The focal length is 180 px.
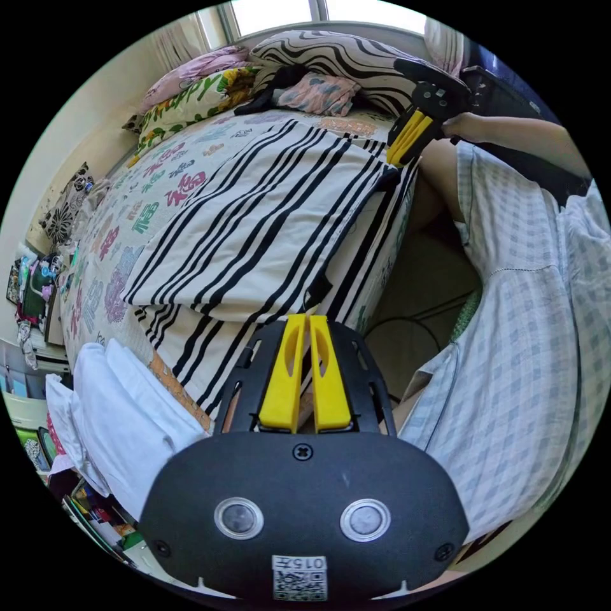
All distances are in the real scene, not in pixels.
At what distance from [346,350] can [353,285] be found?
148mm

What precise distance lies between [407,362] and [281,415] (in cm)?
69.7

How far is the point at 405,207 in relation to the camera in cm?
26.9

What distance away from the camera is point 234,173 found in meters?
0.245

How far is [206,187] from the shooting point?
0.255 meters

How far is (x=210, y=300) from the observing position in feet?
0.622

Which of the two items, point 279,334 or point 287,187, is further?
point 287,187

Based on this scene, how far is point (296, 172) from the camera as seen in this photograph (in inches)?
9.43

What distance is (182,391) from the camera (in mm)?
198

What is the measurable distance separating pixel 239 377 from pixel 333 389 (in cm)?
4.3

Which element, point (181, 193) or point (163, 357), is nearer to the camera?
point (163, 357)

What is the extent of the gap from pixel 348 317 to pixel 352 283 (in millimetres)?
44

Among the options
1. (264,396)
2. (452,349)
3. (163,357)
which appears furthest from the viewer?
(163,357)

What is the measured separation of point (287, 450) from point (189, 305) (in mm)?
213

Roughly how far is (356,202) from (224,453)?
0.942 feet

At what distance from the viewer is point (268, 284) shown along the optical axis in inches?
7.89

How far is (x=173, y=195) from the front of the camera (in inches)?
11.24

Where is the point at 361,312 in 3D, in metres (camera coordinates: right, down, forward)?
(0.074, 0.001, 0.241)

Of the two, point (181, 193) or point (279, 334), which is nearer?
point (279, 334)

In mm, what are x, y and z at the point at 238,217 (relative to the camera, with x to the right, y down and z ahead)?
(-101, -136, 227)

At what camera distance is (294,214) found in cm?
22.5

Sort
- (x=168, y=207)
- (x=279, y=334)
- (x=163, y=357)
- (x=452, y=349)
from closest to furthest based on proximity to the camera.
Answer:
1. (x=279, y=334)
2. (x=452, y=349)
3. (x=163, y=357)
4. (x=168, y=207)

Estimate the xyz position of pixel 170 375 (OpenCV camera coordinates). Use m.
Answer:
(-0.204, 0.093, 0.206)
